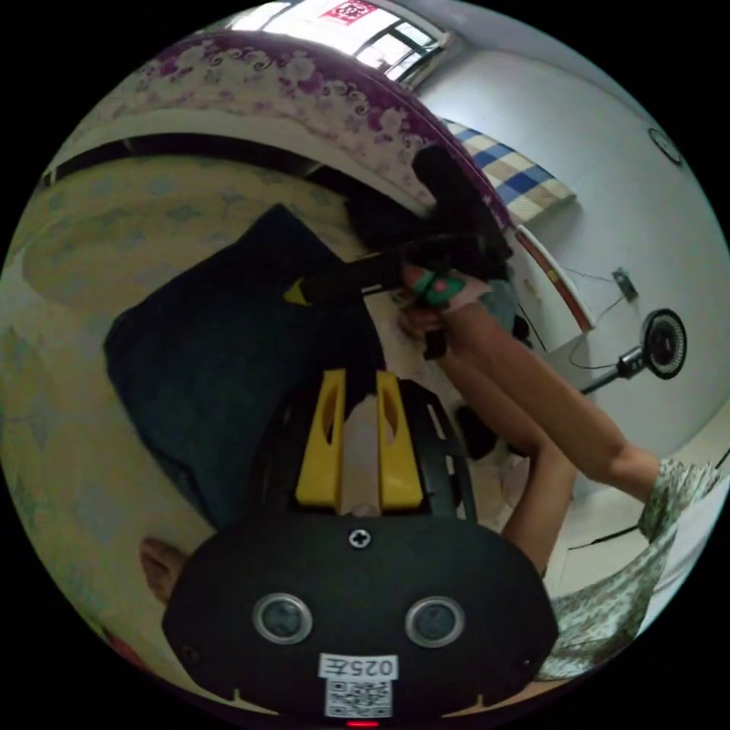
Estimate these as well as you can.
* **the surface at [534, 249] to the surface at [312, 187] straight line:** 1135 mm
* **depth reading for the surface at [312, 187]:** 654 mm
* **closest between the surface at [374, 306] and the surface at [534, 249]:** the surface at [374, 306]
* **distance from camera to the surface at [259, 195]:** 502 mm
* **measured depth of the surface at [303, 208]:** 619 mm
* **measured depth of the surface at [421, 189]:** 689 mm
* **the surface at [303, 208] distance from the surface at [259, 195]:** 169 mm
